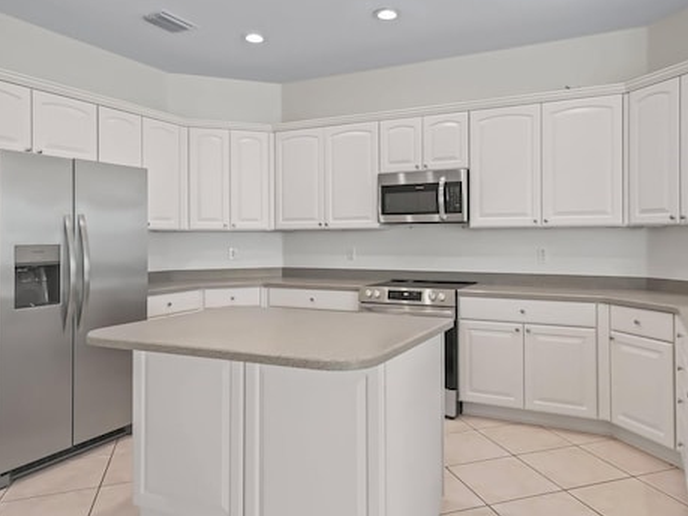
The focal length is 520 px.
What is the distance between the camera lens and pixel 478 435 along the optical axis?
11.0 ft

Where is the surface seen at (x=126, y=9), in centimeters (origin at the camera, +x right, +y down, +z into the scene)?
(-134, -154, 322)

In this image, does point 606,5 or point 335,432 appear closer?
point 335,432

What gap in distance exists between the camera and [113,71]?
13.6ft

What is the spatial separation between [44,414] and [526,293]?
288 cm

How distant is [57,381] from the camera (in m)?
3.03

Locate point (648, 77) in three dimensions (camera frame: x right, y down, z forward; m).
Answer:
(1.86, -1.10, 3.01)

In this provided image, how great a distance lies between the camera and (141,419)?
7.40 feet

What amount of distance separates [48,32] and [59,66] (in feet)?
0.76

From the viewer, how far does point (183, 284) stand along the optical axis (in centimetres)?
420

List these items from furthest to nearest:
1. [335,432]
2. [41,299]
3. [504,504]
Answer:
1. [41,299]
2. [504,504]
3. [335,432]

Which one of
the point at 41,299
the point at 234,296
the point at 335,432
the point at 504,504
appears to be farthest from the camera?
the point at 234,296

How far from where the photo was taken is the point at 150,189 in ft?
13.4

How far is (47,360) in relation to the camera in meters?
2.97

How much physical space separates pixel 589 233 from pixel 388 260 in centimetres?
162

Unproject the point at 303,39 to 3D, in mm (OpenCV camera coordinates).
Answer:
(-294, -1601, 3749)

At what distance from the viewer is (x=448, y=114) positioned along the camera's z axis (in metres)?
3.81

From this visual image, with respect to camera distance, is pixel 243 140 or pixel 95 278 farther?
pixel 243 140

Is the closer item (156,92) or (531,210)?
(531,210)

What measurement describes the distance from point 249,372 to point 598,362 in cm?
226

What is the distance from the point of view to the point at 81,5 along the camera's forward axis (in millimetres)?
3176

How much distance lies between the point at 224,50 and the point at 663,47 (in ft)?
10.3

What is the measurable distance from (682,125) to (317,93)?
3.01 m
